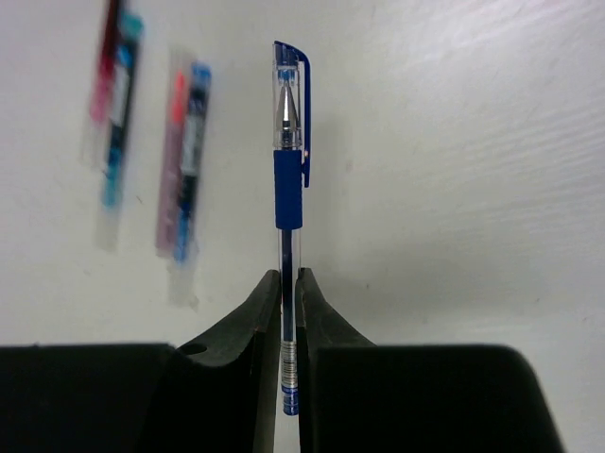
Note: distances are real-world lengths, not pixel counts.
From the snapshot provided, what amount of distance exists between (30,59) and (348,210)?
0.222 meters

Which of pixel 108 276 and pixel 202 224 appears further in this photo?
pixel 108 276

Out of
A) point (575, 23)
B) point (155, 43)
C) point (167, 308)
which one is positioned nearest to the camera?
point (575, 23)

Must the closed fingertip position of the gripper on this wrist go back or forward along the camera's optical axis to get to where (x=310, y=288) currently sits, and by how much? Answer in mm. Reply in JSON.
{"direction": "back", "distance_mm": 30}

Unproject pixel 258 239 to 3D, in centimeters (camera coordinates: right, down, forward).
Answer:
(-2.6, 0.6, 20.9)

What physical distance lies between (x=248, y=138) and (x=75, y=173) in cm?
12.5

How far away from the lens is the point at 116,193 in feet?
0.761

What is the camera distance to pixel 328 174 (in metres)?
0.191

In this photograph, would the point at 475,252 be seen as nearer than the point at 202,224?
Yes

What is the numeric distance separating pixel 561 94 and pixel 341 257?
121 mm

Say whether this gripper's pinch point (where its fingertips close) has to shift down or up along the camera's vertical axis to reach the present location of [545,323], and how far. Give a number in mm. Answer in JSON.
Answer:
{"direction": "down", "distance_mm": 25}

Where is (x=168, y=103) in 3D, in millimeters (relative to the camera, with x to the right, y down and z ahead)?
(-77, -71, 210)

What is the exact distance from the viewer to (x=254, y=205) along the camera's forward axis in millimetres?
206

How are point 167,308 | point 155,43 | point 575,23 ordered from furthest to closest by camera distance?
point 167,308 → point 155,43 → point 575,23

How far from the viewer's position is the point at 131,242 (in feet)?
0.772

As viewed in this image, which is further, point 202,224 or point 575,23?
point 202,224

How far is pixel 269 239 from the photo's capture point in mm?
207

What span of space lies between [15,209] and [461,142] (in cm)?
29.2

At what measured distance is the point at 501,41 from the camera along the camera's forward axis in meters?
0.158

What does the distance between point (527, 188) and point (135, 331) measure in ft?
0.802

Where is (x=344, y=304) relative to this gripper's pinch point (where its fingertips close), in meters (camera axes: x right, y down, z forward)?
(0.027, 0.021, 0.052)

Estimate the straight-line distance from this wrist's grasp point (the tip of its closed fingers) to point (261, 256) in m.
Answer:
0.065

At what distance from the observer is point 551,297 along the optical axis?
17.1 cm

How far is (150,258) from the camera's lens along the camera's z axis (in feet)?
0.766

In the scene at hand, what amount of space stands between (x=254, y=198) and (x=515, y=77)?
136 mm

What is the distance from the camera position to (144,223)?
23.0cm

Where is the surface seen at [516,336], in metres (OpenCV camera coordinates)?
(0.102, 0.052, 0.178)
